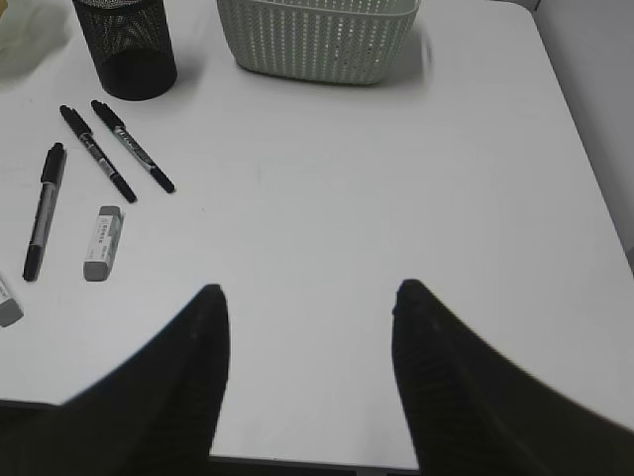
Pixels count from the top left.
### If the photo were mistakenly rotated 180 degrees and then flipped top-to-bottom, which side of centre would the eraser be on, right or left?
Right.

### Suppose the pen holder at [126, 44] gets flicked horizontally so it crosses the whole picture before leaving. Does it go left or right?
Right.

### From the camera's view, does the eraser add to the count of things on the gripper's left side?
Yes.

